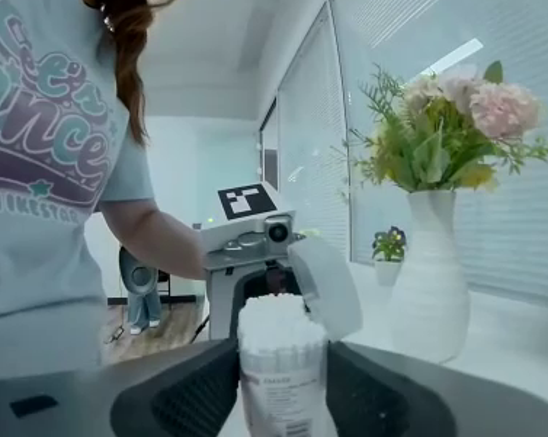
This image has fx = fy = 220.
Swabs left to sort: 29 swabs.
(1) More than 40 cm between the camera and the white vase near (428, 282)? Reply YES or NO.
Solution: NO
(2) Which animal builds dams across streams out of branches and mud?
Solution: A beaver
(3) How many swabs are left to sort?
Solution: There are 29 swabs left to sort.
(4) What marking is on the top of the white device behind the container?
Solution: It has a black and white square marker.
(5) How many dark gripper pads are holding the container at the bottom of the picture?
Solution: There are two dark gripper pads.
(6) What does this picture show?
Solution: A gripper holds a container full of white-tipped items in a bright room, with a person in a printed T-shirt on the left and flowers on the right.
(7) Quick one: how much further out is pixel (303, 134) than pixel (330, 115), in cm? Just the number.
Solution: 40.0
